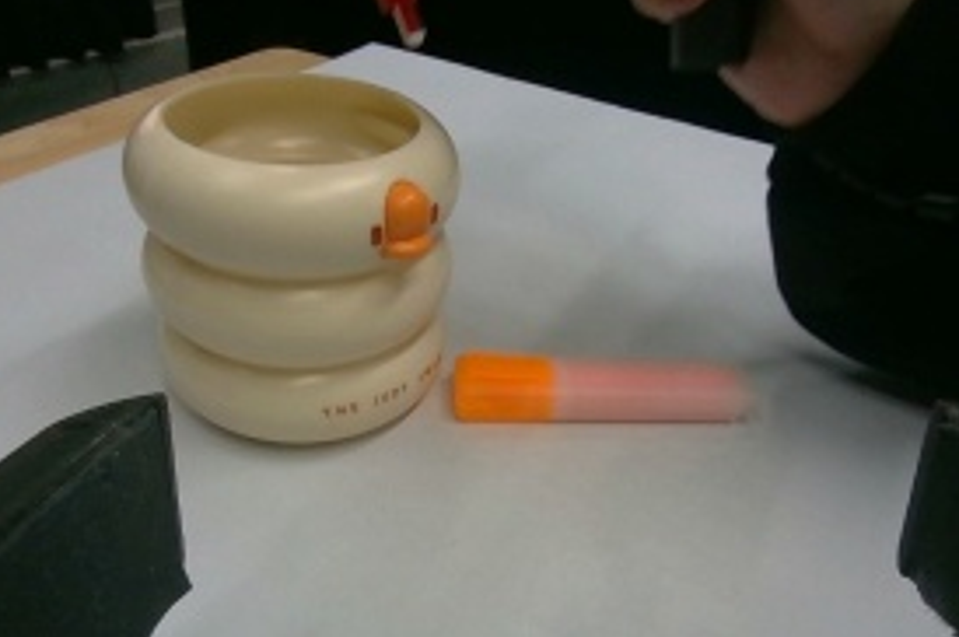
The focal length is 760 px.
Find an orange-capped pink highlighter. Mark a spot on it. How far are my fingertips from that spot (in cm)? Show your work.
Where the fingertips would meet: pixel (533, 450), depth ≈ 11.4 cm
Orange-capped pink highlighter: pixel (512, 390), depth ≈ 27.7 cm
Forward = object depth - fingertip depth = 27.7 - 11.4 = 16.3 cm
Right of the fingertips ≈ 0.6 cm
Down from the fingertips ≈ -1.1 cm
Total distance = √(forward² + right² + down²) = √(16.3² + 0.6² + (-1.1)²) = 16.3 cm
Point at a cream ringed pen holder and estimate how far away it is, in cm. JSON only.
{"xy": [292, 169], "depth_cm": 20.5}
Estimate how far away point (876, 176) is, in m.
0.239
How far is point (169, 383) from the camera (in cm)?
28.3
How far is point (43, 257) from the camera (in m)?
0.341
